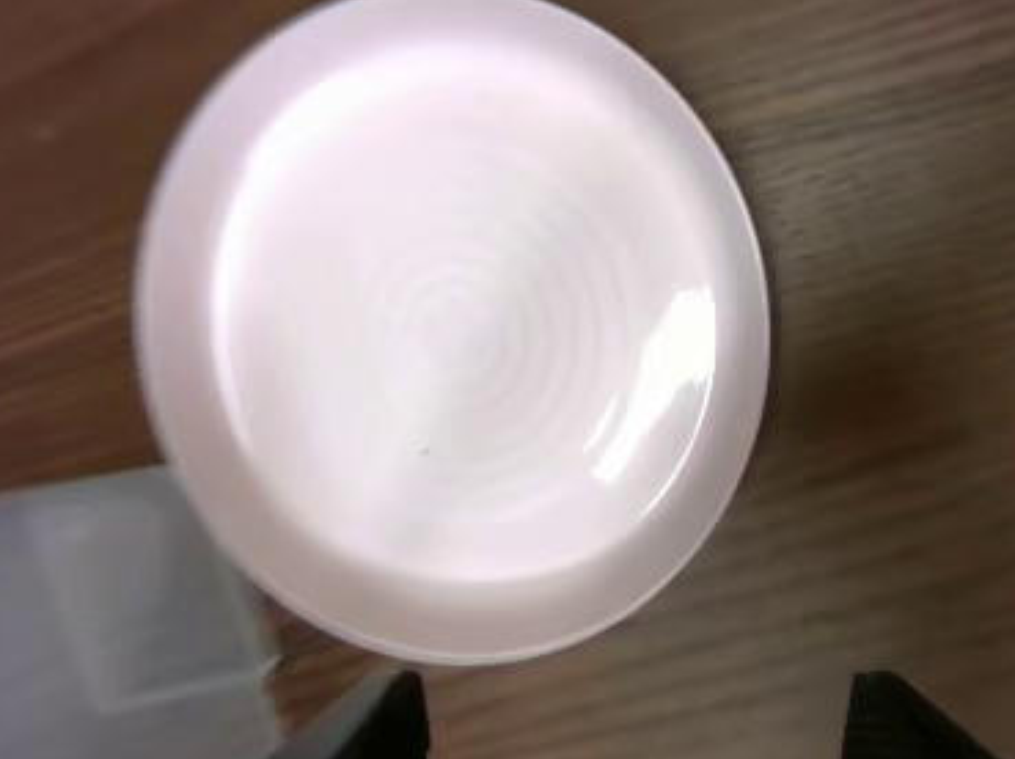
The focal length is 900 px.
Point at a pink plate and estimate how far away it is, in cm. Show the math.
Position in the image: (455, 317)
Edges: (300, 17), (606, 629)
Size in pixels = sqrt((606 - 300)**2 + (629 - 17)**2) = 684 px
Actual size ~ 19.3 cm
Distance = focal length * actual size / size in pixels = 900 * 19.3 / 684 = 25.4 cm
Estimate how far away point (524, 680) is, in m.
0.28
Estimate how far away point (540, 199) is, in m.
0.25
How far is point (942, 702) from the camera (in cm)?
24.7
